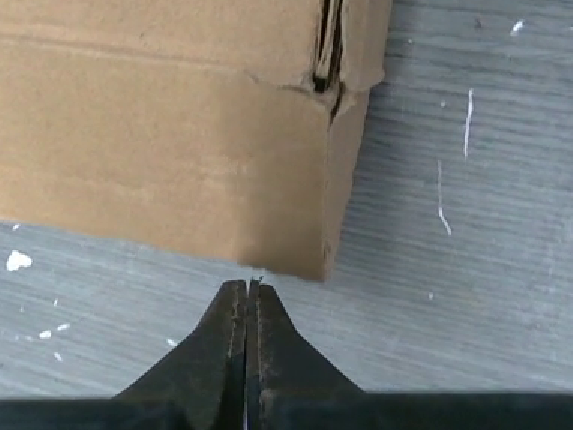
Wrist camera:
camera-nearest of pixel (402,20) and pixel (242,56): pixel (242,56)
pixel (219,186) z distance from camera (inches): 5
pixel (198,346) vs pixel (161,223) farther: pixel (161,223)
camera-to-pixel (291,264) distance (inches): 5
